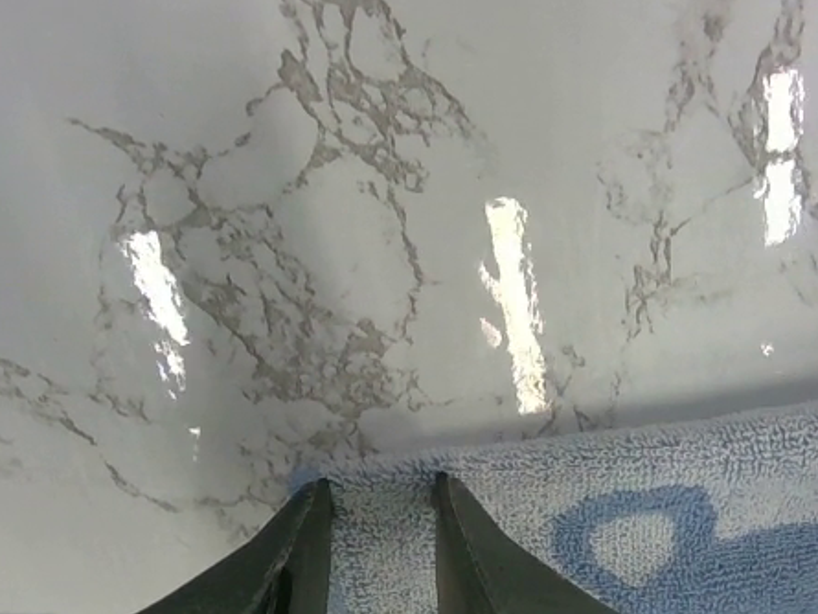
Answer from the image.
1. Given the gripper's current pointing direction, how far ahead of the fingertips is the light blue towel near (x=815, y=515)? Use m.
0.008 meters.
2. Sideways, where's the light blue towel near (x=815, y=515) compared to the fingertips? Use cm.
10.4 centimeters right.
